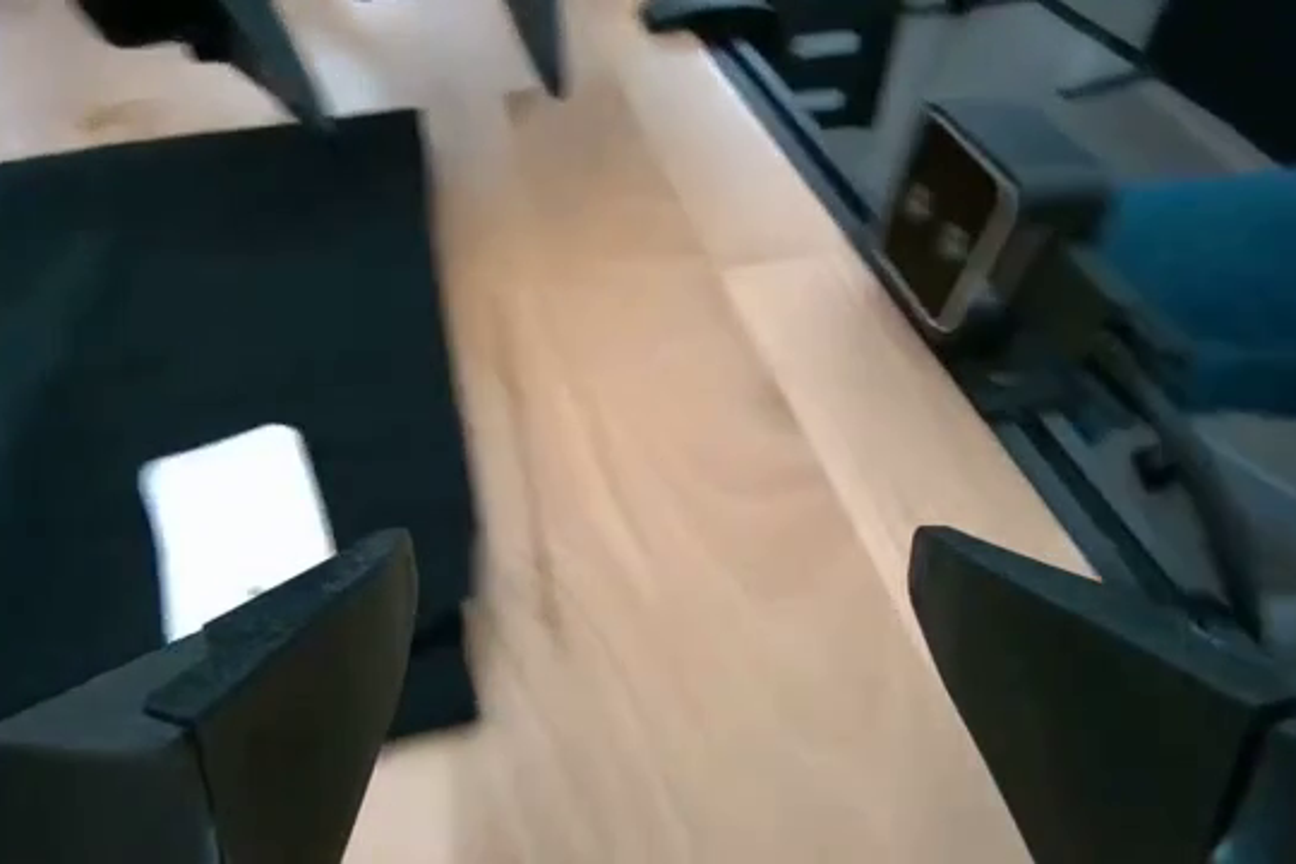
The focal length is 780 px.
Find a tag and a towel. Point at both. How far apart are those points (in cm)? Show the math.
Tag: pixel (238, 517), depth ≈ 18.8 cm
Towel: pixel (80, 409), depth ≈ 21.4 cm
Gap across the image ≈ 6.3 cm
Depth gap = 21.4 − 18.8 = 2.6 cm
Straight-line distance = √(gap across the image² + depth gap²) = √(6.3² + 2.6²) = 6.8 cm
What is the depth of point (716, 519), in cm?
19.0
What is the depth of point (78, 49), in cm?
39.5
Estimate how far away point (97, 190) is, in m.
0.292
